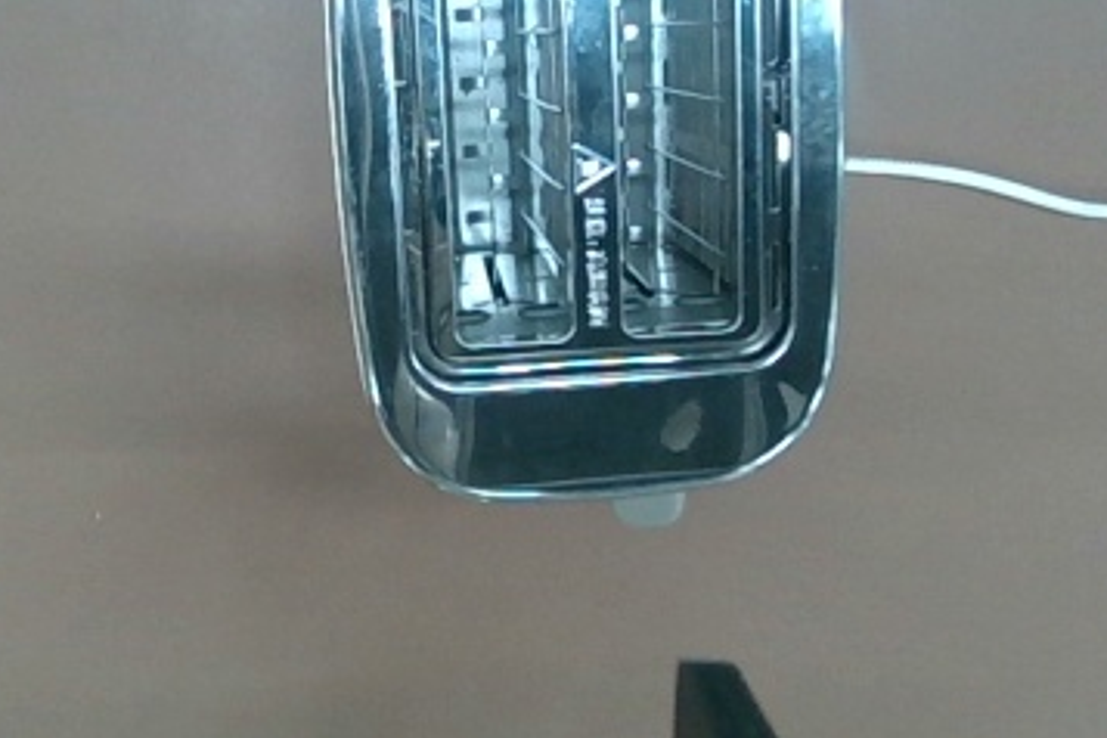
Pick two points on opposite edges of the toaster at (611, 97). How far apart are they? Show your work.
True size ≈ 15.3 cm
Edge pixels: (333, 110), (841, 88)
Size in pixels = √((841 - 333)² + (110 - 88)²) = 508 px
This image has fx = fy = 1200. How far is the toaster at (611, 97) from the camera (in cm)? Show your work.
Distance = focal length · true size / size in pixels = 1200 · 15.3 / 508 = 36.1 cm
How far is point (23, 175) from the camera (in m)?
0.547
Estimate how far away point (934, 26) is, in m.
0.539
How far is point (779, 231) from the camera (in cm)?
37.3
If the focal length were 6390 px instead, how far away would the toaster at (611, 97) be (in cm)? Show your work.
Distance = focal length · true size / size in pixels = 6390 · 15.3 / 508 = 192.5 cm
